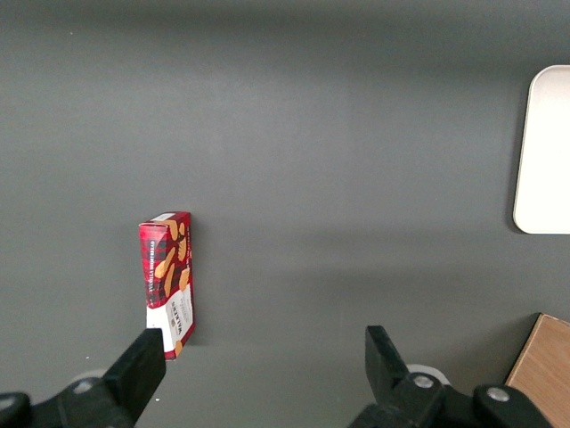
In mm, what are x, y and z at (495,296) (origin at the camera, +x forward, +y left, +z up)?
(571, -346, -129)

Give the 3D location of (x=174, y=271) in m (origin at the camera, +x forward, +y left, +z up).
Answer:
(0.490, 0.161, -0.075)

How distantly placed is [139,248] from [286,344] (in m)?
0.288

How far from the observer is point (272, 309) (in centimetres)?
57.1

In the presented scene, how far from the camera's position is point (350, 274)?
562 mm

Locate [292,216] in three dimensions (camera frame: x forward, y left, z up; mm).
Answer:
(546, -8, 4)

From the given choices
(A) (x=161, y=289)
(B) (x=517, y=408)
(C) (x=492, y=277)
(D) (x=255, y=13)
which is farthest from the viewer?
(C) (x=492, y=277)

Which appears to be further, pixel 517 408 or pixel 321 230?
pixel 321 230

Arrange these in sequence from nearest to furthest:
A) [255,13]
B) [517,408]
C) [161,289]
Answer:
[517,408], [161,289], [255,13]

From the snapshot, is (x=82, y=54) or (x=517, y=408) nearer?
(x=517, y=408)

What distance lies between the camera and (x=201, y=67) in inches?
20.02

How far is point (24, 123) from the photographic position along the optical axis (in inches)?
20.42

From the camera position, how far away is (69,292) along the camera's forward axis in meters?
0.558

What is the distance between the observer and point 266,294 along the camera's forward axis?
22.33 inches

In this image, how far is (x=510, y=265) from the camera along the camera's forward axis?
0.564m

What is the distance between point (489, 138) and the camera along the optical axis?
1.741ft

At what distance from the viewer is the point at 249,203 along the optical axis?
54.2 cm

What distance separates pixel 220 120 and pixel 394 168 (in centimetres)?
27.8

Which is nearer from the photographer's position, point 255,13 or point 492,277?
point 255,13

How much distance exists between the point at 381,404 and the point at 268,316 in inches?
19.79

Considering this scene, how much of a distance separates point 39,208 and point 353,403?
62.2cm

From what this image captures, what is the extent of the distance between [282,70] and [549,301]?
1.884ft

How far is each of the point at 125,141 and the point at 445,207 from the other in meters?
0.509
